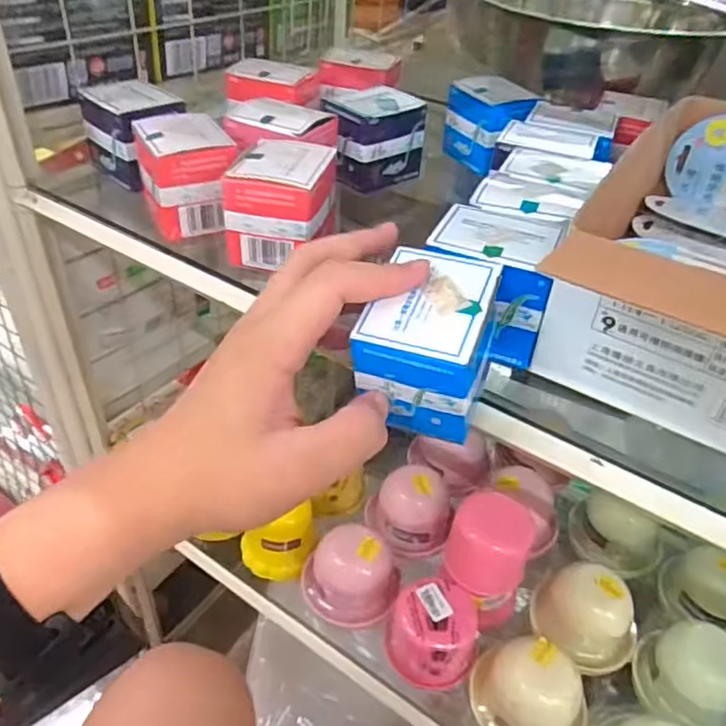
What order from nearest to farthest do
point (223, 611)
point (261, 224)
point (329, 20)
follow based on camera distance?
point (261, 224) → point (329, 20) → point (223, 611)

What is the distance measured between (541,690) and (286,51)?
2.183 feet

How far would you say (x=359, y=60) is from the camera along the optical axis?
22.72 inches

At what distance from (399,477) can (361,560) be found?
10.2cm

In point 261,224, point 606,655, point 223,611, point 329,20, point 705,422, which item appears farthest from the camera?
point 223,611

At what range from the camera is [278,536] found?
616 mm

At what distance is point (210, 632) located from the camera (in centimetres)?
97.2

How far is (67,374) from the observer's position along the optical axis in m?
0.609

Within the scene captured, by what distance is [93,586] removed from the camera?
0.867 feet

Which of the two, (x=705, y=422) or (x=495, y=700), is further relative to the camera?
(x=495, y=700)

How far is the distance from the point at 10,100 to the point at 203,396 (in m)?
0.335

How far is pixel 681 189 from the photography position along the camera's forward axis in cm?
48.6

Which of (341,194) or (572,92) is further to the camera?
(572,92)

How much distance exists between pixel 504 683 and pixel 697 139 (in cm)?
43.7

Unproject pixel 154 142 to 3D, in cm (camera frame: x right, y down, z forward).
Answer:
(-13.1, -13.8, 40.3)

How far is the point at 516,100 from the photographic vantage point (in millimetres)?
509

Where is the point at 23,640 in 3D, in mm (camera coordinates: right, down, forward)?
(-132, 108, 250)

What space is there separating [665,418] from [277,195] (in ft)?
0.789

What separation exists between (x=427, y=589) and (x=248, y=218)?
345 mm

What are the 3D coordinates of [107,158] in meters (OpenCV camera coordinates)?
(-0.192, -0.153, 0.483)

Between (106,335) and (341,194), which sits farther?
(106,335)

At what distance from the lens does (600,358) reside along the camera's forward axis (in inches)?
12.19

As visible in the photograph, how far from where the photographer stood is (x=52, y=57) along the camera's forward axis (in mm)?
510
